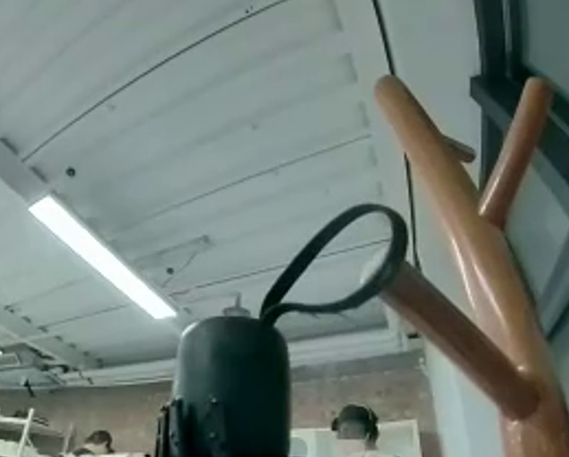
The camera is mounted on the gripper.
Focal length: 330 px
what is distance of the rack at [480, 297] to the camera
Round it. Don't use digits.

sixteen centimetres

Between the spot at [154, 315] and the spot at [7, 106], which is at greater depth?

the spot at [154, 315]

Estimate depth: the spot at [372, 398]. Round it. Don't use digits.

two hundred forty-seven centimetres

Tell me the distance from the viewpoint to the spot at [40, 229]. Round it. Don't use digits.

two hundred one centimetres

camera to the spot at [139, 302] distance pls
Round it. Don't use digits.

two hundred two centimetres

